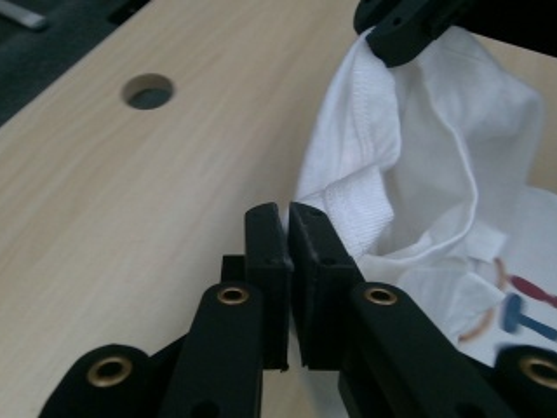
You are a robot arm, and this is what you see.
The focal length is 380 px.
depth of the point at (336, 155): 15 cm
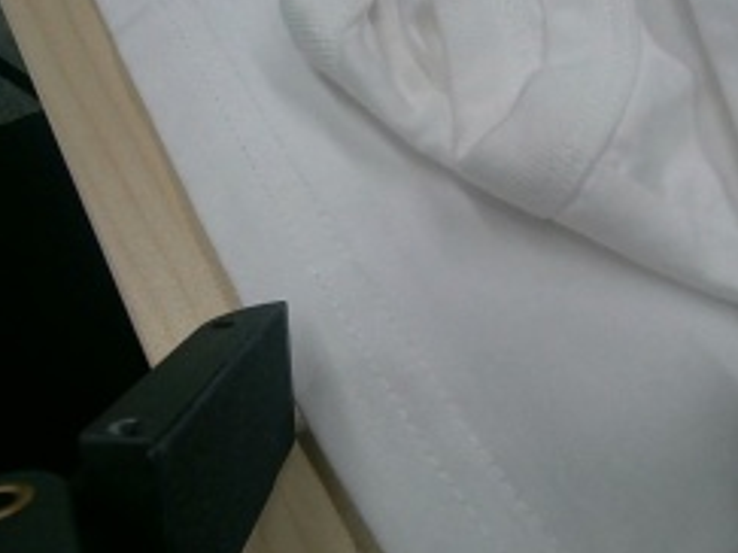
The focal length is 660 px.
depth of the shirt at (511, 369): 10 cm
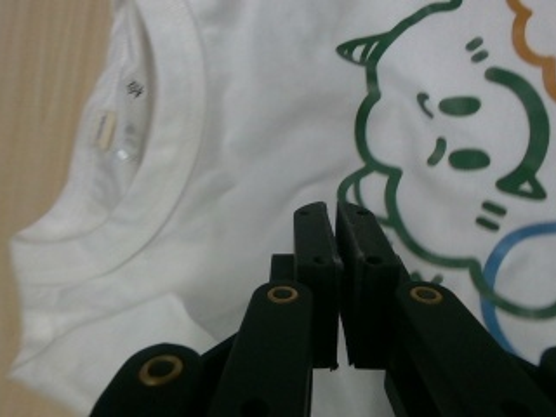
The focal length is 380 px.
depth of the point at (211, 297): 15 cm
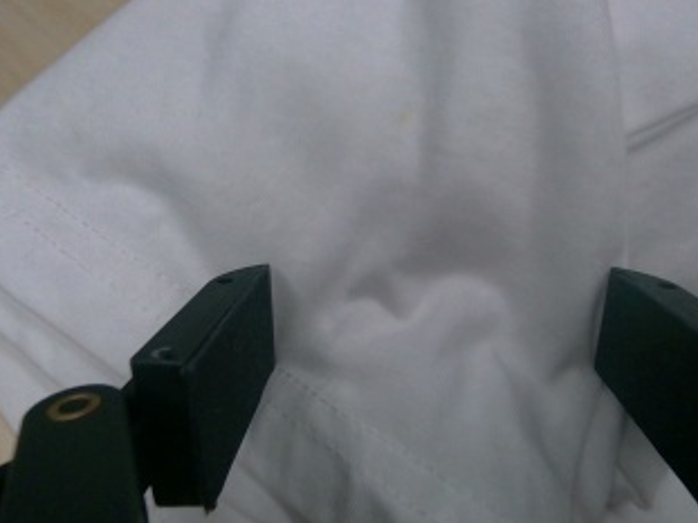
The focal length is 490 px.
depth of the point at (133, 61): 10 cm
